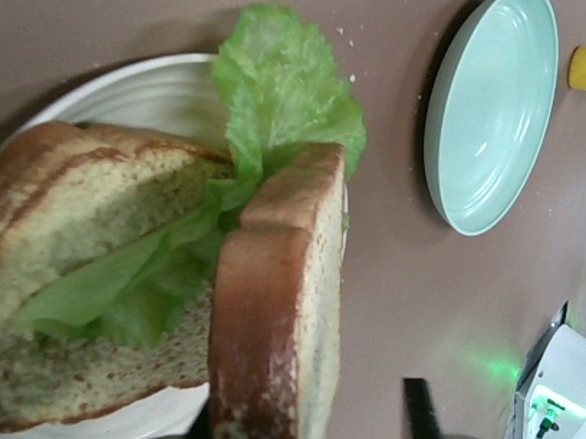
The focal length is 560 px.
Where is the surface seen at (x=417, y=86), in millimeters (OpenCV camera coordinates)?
(87, -93, 381)

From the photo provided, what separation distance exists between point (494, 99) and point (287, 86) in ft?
0.98

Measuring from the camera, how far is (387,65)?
13.72 inches

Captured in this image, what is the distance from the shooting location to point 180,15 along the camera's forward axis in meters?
0.24

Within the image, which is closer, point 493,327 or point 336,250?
point 336,250

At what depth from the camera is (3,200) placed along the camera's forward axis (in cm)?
18.0

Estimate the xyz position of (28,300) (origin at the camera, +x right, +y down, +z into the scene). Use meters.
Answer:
(-0.085, 0.026, 0.192)

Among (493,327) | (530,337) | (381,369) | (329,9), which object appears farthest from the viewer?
(530,337)

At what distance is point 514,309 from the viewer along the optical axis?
71.1cm

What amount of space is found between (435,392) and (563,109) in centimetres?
36.0

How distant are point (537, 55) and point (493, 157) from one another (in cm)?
10.0

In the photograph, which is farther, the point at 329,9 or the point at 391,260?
the point at 391,260

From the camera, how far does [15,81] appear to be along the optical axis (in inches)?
7.94

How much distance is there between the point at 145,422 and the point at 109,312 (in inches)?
3.93

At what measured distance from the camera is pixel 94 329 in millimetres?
212

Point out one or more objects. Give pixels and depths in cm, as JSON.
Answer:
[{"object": "top slice", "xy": [275, 343], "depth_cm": 10.0}, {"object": "bottom slice", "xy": [30, 277], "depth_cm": 18.9}, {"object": "lettuce", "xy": [275, 104], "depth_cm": 22.2}]

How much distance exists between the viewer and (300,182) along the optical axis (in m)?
0.14

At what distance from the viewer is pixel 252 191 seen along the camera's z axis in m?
0.21
